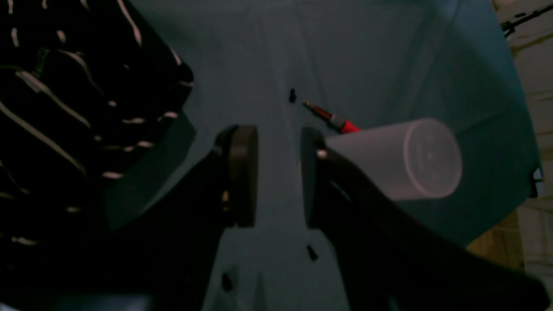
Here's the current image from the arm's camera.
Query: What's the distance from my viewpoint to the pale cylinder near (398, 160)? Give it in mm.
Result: 188 mm
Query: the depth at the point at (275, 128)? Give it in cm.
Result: 27.9 cm
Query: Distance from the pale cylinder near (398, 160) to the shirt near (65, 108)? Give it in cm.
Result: 27.1 cm
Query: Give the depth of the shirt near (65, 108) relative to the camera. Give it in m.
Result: 0.190 m
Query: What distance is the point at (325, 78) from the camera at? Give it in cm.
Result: 32.6 cm
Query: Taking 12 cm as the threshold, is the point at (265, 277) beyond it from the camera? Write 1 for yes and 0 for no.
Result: 1
